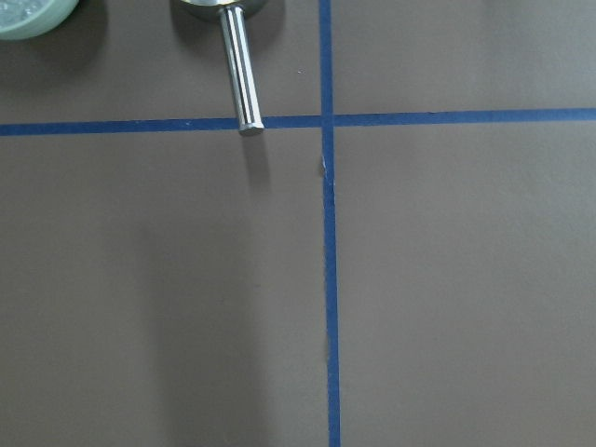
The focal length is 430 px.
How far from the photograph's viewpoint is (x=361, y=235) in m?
0.365

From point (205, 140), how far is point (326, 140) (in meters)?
0.103

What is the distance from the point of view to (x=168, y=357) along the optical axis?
1.208 feet

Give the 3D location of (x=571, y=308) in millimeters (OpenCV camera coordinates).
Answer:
(230, 73, 363)

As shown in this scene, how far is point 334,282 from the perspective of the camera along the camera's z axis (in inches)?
14.39

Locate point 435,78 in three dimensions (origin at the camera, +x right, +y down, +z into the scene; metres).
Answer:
(0.114, -0.120, 0.362)

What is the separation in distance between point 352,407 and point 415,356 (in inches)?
2.73

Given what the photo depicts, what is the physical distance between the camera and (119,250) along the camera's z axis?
367 mm

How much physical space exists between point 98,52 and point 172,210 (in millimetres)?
148

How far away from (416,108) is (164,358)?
301 millimetres

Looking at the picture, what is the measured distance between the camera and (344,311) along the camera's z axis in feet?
1.200

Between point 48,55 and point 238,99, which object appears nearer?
point 238,99

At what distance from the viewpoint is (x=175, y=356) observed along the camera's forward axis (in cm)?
36.8

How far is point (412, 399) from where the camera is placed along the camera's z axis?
36.6 centimetres

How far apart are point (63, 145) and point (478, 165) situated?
13.84 inches

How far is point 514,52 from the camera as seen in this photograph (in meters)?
0.360

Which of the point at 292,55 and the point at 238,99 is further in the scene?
the point at 292,55

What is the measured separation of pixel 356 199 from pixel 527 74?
0.178 m

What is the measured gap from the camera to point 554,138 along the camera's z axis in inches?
14.22

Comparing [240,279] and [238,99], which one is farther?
[240,279]

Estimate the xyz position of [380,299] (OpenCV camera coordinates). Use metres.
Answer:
(0.069, 0.066, 0.365)
